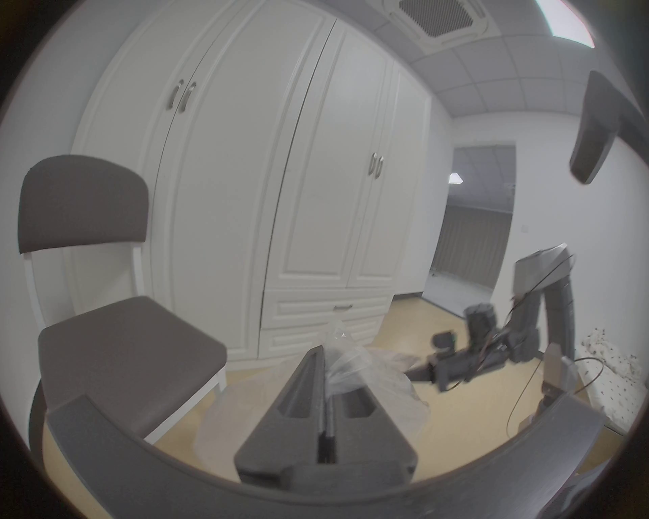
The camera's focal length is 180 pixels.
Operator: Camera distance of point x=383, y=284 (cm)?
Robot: 99.0 cm
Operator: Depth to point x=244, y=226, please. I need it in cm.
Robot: 54.2 cm
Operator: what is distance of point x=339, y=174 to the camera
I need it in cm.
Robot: 65.7 cm
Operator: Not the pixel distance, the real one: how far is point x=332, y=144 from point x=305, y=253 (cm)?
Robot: 44.4 cm
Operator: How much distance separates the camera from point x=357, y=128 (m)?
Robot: 0.631 m
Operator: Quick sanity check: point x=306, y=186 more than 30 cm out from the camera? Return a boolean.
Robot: True
